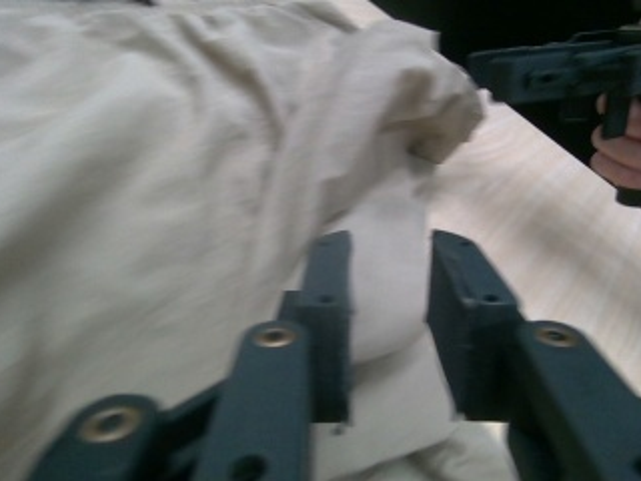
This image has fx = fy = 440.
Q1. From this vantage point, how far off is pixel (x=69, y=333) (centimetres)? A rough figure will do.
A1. 15cm.

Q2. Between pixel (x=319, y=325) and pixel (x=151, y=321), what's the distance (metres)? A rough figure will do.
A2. 0.11m.

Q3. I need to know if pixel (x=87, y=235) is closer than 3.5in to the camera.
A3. No.

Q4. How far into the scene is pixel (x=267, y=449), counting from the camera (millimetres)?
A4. 50mm.

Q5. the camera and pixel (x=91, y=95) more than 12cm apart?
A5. Yes.

